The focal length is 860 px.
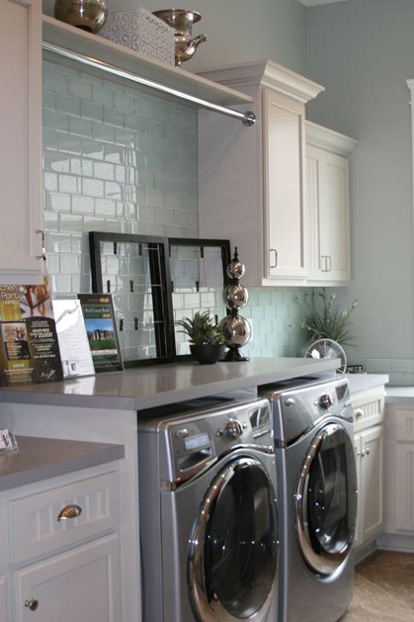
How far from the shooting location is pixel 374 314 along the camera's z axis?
16.9 feet

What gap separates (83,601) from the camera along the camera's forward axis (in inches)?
84.7

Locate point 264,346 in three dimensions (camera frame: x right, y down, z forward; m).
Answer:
(0.31, 0.19, 4.64)

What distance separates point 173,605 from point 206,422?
20.2 inches

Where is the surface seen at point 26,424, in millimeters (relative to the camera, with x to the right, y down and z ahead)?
(-523, 329, 2498)

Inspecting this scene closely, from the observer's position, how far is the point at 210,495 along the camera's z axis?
2.49 meters

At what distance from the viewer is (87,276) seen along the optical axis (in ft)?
10.6

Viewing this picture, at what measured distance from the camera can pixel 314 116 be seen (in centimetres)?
526

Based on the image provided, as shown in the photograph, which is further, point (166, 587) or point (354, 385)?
point (354, 385)

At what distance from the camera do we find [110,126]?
338cm

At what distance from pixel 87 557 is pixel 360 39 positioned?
3939 millimetres

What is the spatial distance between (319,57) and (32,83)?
3231 mm

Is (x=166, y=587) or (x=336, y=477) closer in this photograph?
(x=166, y=587)

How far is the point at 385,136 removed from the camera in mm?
5099

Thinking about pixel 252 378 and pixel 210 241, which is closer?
pixel 252 378

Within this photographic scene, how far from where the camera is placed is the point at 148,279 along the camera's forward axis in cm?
357

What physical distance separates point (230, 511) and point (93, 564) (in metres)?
0.57

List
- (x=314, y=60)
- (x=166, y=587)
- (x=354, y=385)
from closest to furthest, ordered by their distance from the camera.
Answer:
(x=166, y=587) < (x=354, y=385) < (x=314, y=60)

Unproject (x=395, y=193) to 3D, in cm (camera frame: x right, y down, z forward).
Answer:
(111, -69, 509)

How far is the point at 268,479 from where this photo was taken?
2.89 m

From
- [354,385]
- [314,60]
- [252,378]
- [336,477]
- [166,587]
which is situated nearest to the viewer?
[166,587]

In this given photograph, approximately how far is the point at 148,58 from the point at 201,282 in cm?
116

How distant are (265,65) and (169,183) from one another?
0.67 meters
